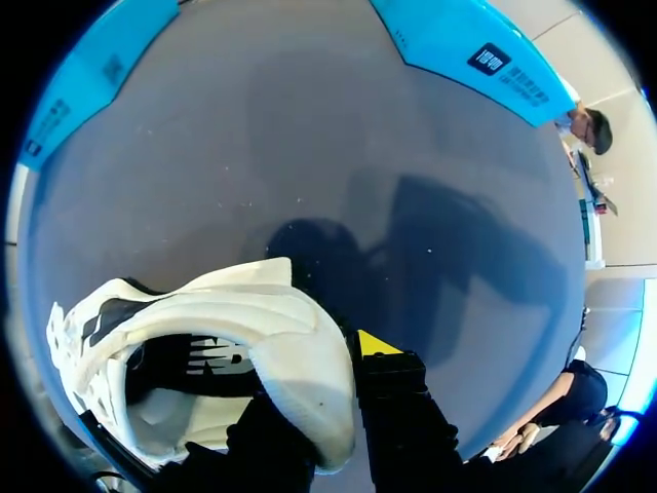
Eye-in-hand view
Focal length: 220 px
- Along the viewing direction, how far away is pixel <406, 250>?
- It's 17.7 centimetres away.
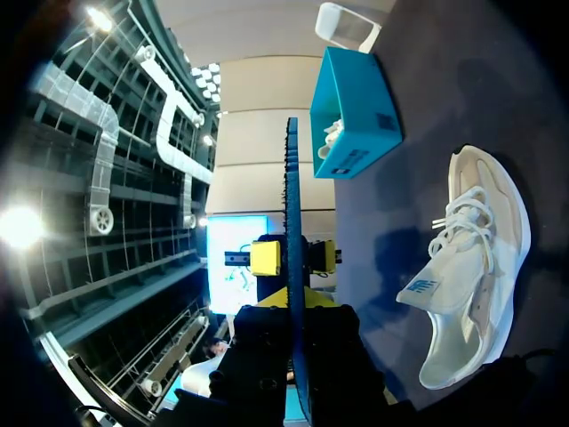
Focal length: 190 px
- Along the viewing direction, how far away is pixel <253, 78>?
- It's 189.2 centimetres away.
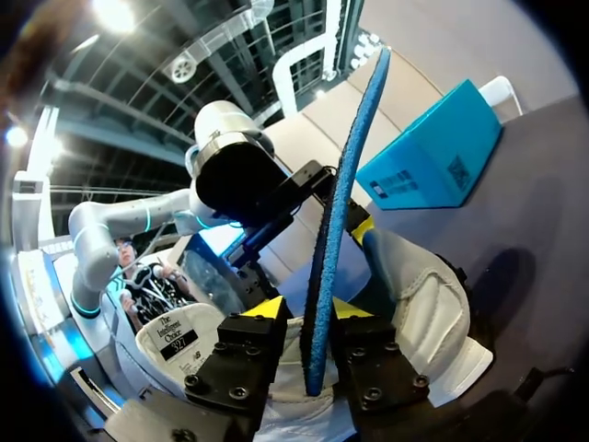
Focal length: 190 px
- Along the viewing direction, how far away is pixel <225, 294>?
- It's 222.7 centimetres away.
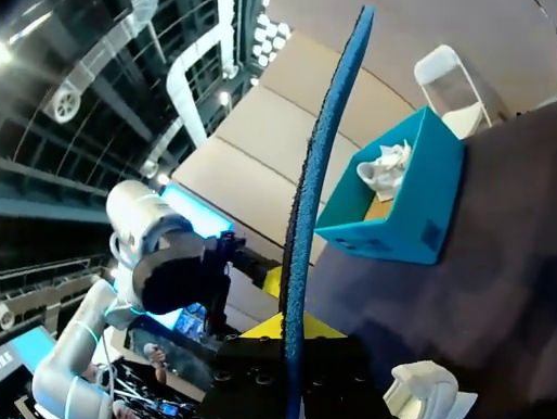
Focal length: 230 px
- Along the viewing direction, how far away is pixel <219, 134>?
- It's 221.5 centimetres away.
